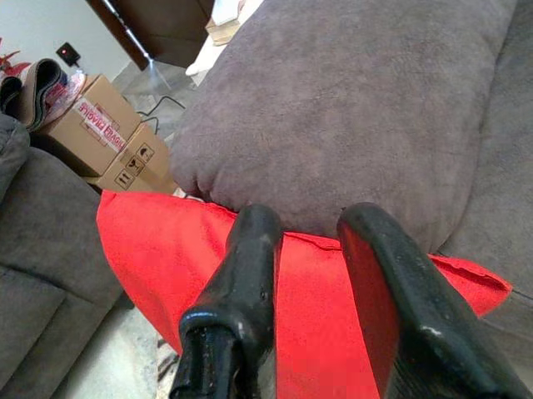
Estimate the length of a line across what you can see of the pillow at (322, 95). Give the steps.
Physical size: about 24.2 cm
Endpoints: (213, 69), (478, 133)
Apparent size = sqrt((478 - 213)^2 + (133 - 69)^2) = 273 px
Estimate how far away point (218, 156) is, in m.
0.271
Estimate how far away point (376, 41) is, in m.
0.267
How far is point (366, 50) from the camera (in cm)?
26.3
